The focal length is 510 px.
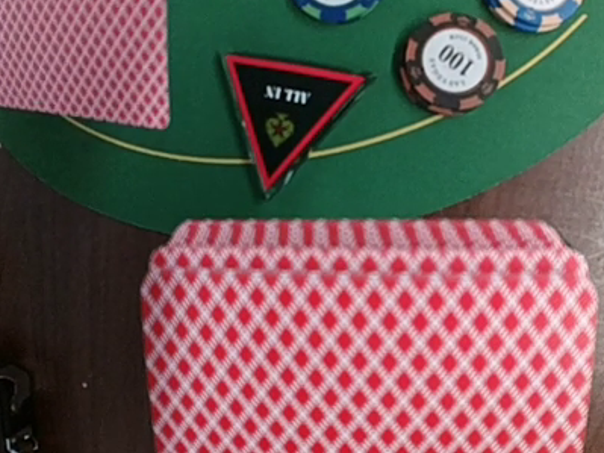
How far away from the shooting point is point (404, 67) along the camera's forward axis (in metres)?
0.19

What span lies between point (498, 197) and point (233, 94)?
0.12 m

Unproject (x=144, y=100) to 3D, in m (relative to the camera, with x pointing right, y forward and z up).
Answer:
(-0.037, 0.112, 0.029)

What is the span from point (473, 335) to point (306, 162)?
0.534 feet

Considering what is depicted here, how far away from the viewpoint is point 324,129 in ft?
0.67

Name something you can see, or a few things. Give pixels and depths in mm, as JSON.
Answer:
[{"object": "black-red triangle marker", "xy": [289, 111], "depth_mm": 205}]

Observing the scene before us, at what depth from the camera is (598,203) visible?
19.2cm

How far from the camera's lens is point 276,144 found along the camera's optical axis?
208 millimetres

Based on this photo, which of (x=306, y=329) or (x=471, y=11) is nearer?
(x=306, y=329)

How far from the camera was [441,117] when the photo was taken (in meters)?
0.20

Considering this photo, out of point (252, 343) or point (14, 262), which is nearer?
point (252, 343)

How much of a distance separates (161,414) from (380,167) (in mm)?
158

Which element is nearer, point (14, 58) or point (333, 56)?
point (14, 58)

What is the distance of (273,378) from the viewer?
0.07 metres

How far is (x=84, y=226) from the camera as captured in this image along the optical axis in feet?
0.82

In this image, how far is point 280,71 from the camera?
0.20 m

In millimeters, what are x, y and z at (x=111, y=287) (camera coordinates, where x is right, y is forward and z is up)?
(-99, 250, -31)

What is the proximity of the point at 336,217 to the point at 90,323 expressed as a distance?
14.7cm
